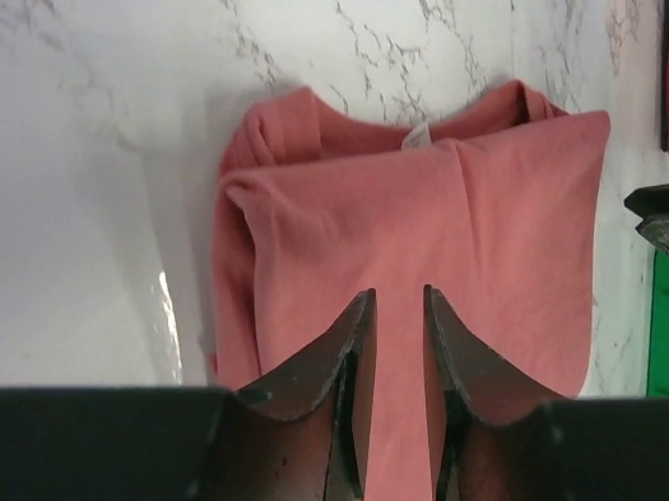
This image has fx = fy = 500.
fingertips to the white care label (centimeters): 11.6
